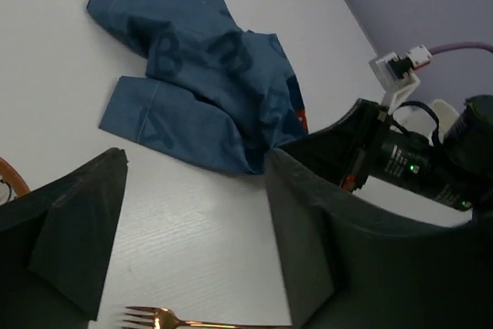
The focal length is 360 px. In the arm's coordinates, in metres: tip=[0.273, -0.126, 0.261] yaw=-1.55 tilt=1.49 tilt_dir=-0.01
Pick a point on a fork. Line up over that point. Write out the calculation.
Fork: at (156, 315)
Going straight down, the gripper lands at: (85, 265)
Gap right in the picture ≈ 0.075 m
Gap up in the picture ≈ -0.039 m
Picture right, in the arm's axes = (cos(yaw), sin(yaw)) = (cos(-1.55), sin(-1.55)) = (0.021, -1.000)
Picture up, in the arm's axes = (-sin(yaw), cos(yaw)) = (1.000, 0.021)
Move = gap right × picture right + gap up × picture up = 0.075 × (0.021, -1.000) + (-0.039) × (1.000, 0.021) = (-0.037, -0.076) m
Target = tip + move = (0.273, -0.126) + (-0.037, -0.076) = (0.236, -0.202) m
Length of the move = √((-0.037)² + (-0.076)²) = 0.085 m
Lined up to begin with (within 0.02 m)? 0.085 ≥ 0.02, so no
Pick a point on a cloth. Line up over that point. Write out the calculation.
Cloth: at (218, 100)
Going straight down, the gripper lands at: (85, 265)
Gap right in the picture ≈ 0.123 m
Gap up in the picture ≈ 0.205 m
Picture right, in the arm's axes = (cos(yaw), sin(yaw)) = (cos(-1.55), sin(-1.55)) = (0.021, -1.000)
Picture up, in the arm's axes = (-sin(yaw), cos(yaw)) = (1.000, 0.021)
Move = gap right × picture right + gap up × picture up = 0.123 × (0.021, -1.000) + 0.205 × (1.000, 0.021) = (0.208, -0.119) m
Target = tip + move = (0.273, -0.126) + (0.208, -0.119) = (0.481, -0.245) m
Length of the move = √(0.208² + (-0.119)²) = 0.240 m
Lined up to begin with (within 0.02 m)? 0.240 ≥ 0.02, so no
